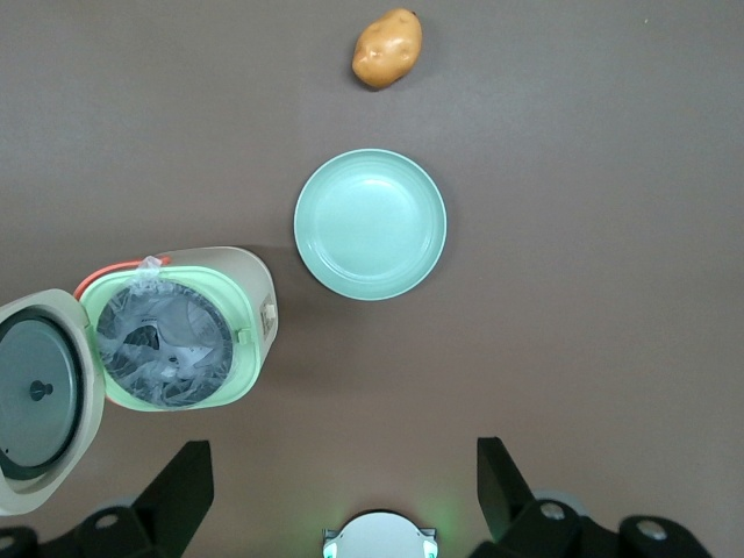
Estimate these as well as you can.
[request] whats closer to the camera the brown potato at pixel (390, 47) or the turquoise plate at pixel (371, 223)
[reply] the brown potato
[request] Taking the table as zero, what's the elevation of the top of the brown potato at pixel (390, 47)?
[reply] 5.4 cm
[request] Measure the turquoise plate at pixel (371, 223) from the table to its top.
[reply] 1.9 cm
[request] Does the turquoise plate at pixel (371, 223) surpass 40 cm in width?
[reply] no
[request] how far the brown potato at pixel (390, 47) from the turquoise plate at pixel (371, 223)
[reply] 21.4 cm
